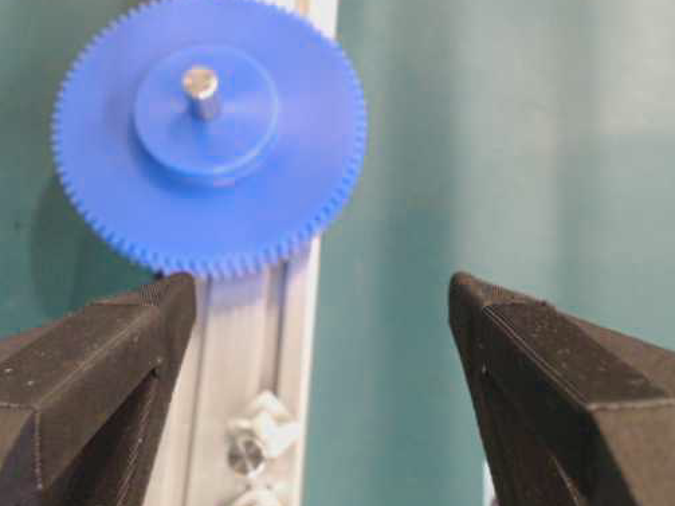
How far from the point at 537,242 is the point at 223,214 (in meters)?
0.13

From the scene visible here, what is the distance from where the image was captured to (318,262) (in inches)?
13.50

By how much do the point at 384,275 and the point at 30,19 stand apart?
0.19 metres

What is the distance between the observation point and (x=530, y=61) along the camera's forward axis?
1.234ft

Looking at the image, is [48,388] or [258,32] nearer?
[48,388]

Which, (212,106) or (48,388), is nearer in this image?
(48,388)

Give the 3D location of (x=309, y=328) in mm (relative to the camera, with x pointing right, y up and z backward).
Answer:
(-11, -28, -321)

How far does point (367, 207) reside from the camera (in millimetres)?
353

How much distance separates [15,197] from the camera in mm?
354

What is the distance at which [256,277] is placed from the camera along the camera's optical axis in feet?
1.06

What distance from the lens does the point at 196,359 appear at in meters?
0.31

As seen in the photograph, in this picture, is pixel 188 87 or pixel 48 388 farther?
pixel 188 87

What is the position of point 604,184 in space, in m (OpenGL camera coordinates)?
(0.112, 0.029, -0.357)

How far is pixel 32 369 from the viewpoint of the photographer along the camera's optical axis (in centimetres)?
10.0

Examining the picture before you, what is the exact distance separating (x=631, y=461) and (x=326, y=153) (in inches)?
9.51

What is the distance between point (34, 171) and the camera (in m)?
0.36

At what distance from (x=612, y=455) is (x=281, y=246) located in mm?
227

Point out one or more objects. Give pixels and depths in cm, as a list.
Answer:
- gear (210, 129): 29.9 cm
- hub (200, 82): 28.7 cm
